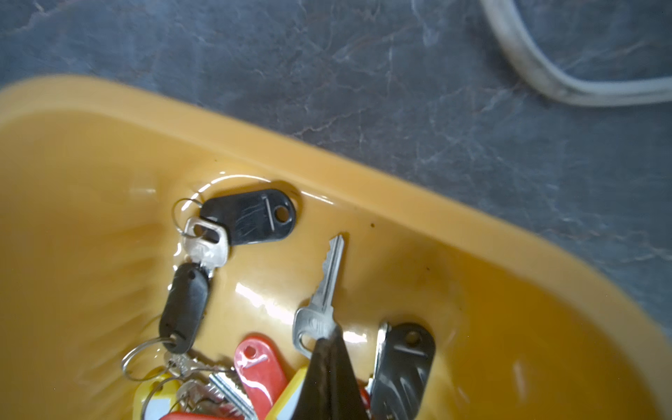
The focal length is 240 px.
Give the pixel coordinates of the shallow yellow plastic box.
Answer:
(327, 160)

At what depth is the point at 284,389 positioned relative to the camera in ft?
0.379

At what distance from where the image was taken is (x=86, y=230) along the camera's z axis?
0.082 m

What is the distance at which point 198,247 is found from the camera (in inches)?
4.43

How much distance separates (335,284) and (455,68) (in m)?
0.093

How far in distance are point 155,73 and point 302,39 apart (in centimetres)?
7.1

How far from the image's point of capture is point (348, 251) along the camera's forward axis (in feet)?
0.343

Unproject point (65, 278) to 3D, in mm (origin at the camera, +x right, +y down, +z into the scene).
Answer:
(-92, 23, 82)

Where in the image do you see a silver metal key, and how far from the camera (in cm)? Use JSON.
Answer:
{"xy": [325, 287], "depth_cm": 10.5}

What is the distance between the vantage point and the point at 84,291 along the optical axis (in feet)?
0.294

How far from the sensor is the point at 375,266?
0.103 metres

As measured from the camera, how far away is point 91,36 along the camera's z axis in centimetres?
11.1

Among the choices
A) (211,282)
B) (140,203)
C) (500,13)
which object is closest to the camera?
(500,13)

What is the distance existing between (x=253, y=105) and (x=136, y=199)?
0.060 meters

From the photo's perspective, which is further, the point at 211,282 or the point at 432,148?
the point at 211,282

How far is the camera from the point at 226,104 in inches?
4.15

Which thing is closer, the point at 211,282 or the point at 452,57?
the point at 452,57

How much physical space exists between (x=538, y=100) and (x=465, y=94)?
25mm

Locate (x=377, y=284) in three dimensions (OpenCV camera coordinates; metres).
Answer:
(0.021, 0.031, 0.104)
